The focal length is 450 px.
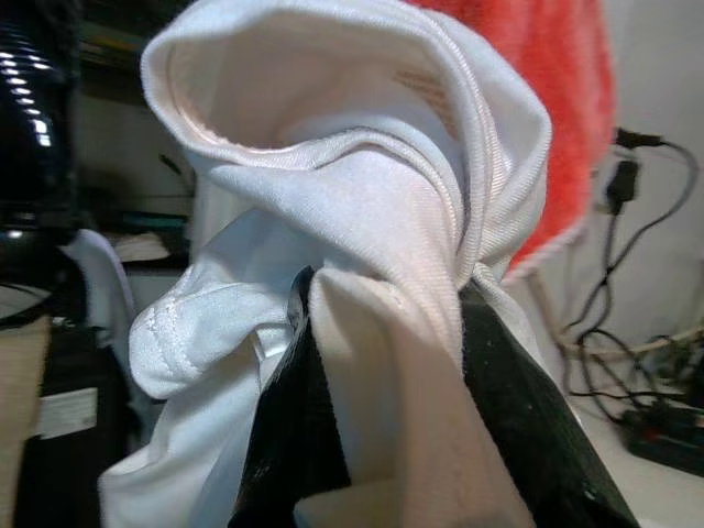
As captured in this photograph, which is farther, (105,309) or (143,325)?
(105,309)

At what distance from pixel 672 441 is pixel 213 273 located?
1.837 feet

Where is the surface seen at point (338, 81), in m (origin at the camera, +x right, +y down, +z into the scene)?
(-0.003, -0.033, 0.082)

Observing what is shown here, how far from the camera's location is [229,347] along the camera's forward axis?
0.107 meters

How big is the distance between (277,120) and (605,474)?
0.080 meters

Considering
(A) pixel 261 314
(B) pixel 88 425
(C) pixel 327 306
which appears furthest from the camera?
(B) pixel 88 425

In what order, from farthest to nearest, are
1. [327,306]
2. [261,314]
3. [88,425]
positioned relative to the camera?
1. [88,425]
2. [261,314]
3. [327,306]

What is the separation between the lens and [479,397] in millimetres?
62

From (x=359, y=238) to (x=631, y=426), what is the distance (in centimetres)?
58.4

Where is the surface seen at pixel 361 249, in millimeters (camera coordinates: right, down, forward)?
(1, -1, 61)

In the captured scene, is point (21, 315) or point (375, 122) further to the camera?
point (21, 315)

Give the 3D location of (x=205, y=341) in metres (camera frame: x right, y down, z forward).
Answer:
(-0.036, 0.020, 0.109)

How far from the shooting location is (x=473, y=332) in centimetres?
6.5

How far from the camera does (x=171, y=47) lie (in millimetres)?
68

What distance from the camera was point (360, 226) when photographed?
0.063m

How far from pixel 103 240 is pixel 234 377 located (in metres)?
0.775

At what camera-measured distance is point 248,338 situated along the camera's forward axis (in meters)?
0.110

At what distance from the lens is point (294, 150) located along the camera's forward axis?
0.076 meters

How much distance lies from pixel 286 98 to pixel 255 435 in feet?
0.198

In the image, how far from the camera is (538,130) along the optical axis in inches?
3.18

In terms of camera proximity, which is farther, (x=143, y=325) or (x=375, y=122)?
(x=143, y=325)

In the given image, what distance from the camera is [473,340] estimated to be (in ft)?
0.211
